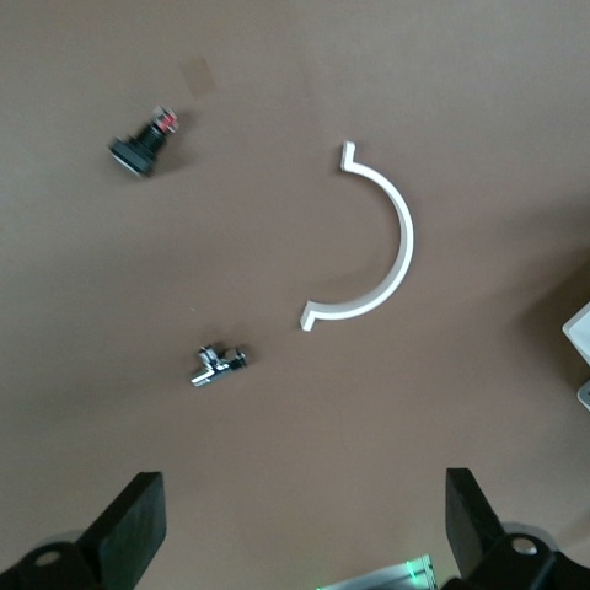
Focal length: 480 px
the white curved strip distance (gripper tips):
13.5 inches
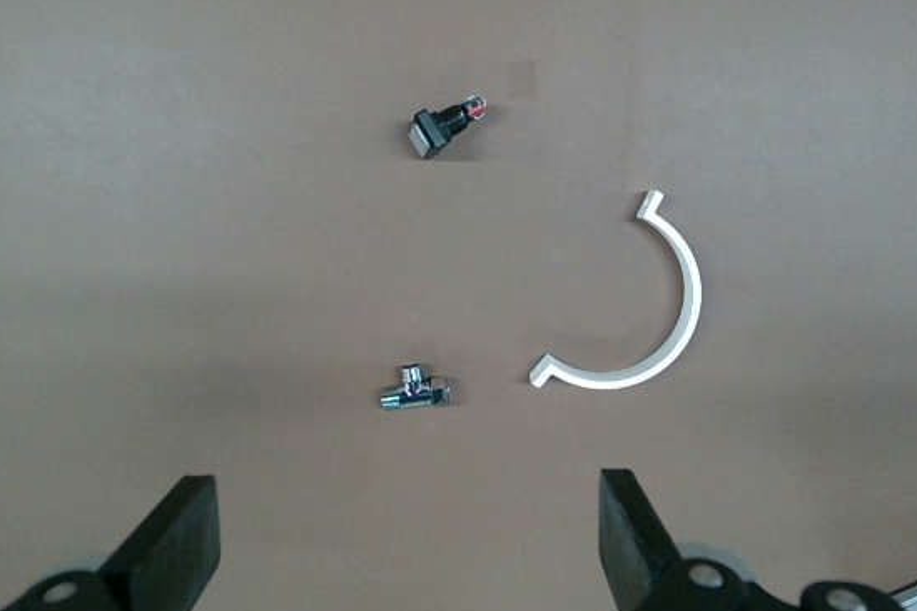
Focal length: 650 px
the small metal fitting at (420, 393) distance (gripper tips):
15.8 inches
